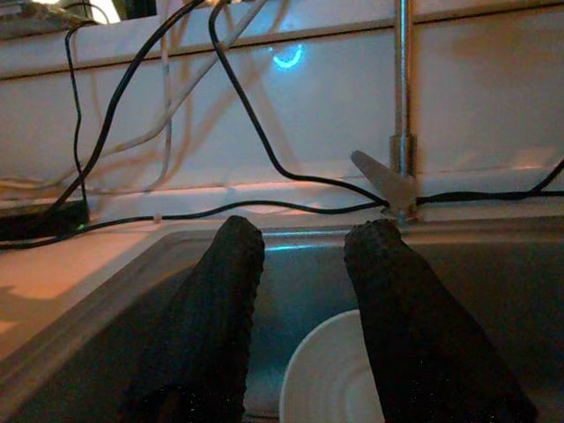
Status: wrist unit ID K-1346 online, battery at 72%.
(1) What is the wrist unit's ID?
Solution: The wrist unit's ID is K-1346.
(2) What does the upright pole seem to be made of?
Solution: Shiny metal
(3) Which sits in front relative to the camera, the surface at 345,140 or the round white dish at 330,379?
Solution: the round white dish at 330,379
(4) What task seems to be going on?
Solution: The gripper seems to be reaching for a plate in a sink.
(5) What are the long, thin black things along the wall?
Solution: Cables
